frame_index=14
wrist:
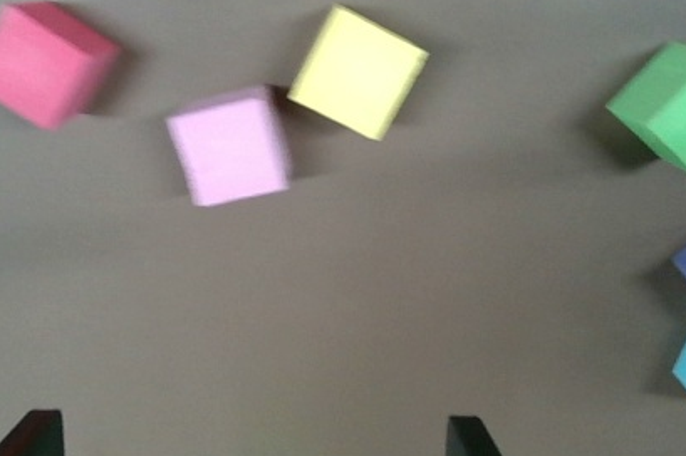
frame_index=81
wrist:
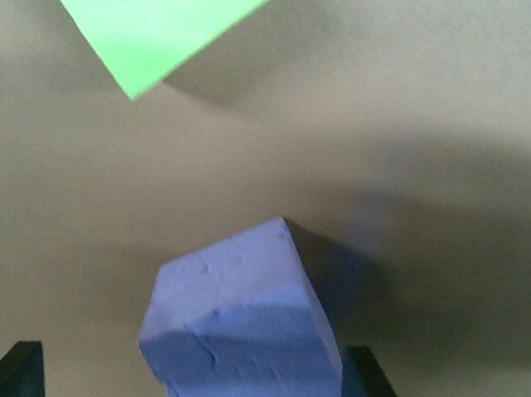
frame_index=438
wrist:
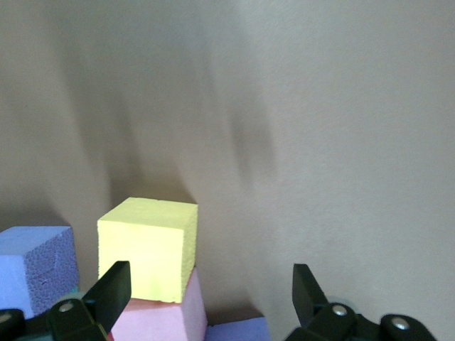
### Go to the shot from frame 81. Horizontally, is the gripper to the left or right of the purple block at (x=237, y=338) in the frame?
Left

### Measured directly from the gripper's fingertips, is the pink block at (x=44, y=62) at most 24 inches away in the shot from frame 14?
Yes

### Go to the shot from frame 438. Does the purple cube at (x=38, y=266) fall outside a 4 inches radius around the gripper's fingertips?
Yes

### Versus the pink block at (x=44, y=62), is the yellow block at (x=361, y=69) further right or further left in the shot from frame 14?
Right

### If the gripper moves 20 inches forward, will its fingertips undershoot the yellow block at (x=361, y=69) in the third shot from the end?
No

